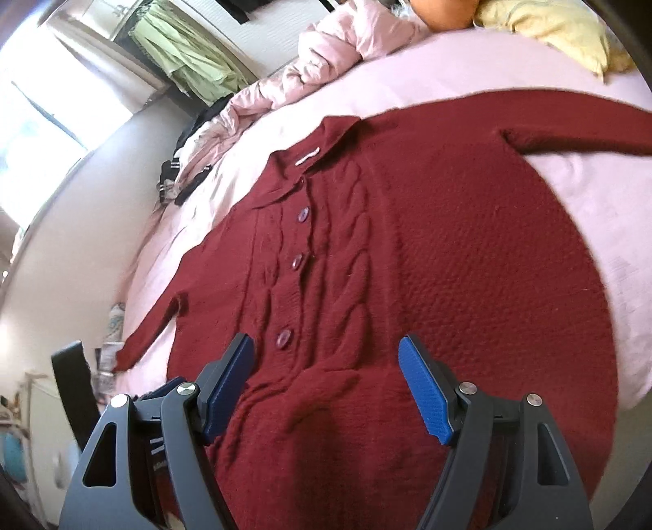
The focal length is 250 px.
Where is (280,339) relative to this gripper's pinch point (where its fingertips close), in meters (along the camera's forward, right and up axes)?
(0.085, -0.040, -0.022)

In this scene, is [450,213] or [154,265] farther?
[154,265]

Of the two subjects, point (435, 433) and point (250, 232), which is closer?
point (435, 433)

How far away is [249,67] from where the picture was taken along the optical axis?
1173 millimetres

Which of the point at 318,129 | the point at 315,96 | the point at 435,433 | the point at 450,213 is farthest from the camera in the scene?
the point at 315,96

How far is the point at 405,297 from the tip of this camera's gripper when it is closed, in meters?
0.07

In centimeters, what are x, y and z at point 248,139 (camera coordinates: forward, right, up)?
(79.9, -27.9, 49.3)

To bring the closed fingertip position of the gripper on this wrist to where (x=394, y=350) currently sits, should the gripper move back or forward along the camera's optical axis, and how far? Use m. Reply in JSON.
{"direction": "forward", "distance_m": 0.027}

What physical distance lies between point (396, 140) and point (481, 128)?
11.4 cm

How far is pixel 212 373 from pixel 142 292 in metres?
0.82

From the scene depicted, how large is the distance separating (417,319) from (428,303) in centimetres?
1.4

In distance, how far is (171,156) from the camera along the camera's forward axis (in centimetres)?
116.8

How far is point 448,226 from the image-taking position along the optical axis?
18.5 cm

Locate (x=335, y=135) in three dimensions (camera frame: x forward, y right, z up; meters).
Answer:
(0.362, 0.019, 0.224)

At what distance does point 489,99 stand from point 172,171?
1.28 meters

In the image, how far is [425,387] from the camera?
8.0cm

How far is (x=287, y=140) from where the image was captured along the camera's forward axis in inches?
21.10

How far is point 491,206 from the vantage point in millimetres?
166

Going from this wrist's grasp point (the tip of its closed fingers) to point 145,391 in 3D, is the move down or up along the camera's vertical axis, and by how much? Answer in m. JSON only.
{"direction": "down", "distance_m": 0.197}

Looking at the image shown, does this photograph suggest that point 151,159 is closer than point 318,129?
No

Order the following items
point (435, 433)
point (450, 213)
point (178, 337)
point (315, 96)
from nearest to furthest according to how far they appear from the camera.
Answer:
point (435, 433) < point (450, 213) < point (178, 337) < point (315, 96)

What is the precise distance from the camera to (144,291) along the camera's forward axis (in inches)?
26.48

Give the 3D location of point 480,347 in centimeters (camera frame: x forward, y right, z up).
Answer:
(12.8, 9.6, -4.5)

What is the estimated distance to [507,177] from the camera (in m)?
0.16

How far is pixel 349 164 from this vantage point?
31.3cm

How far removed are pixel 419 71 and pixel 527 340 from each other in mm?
546

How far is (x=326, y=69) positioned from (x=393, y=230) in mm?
761
